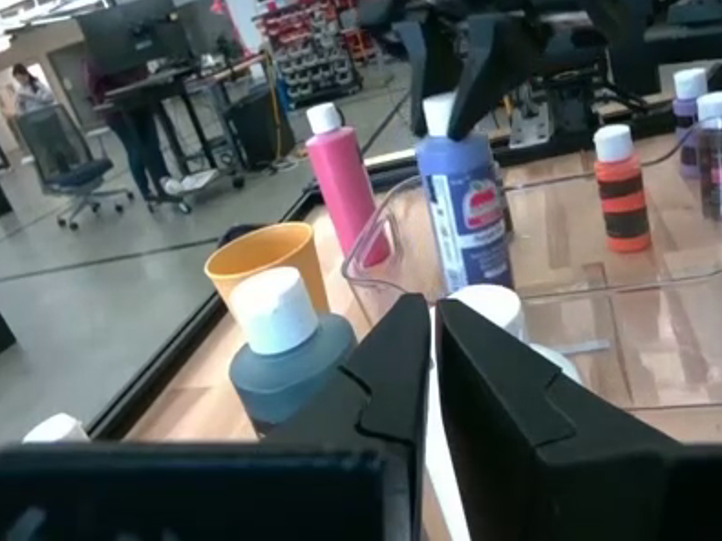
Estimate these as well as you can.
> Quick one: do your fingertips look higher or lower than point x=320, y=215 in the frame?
Lower
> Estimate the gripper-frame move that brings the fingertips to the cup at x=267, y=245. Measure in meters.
0.095 meters to the left; 0.120 meters down; 0.324 meters forward
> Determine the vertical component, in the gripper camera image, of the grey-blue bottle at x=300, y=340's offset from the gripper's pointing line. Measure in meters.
0.066 meters down
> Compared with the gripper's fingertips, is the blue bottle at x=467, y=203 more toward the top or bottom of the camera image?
Top
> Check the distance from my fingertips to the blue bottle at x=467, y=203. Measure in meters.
About 0.276 meters
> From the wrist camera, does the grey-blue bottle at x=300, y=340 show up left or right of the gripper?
Left
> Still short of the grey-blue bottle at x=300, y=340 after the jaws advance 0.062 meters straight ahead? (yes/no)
Yes
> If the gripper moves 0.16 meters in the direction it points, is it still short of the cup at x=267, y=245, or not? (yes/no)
Yes
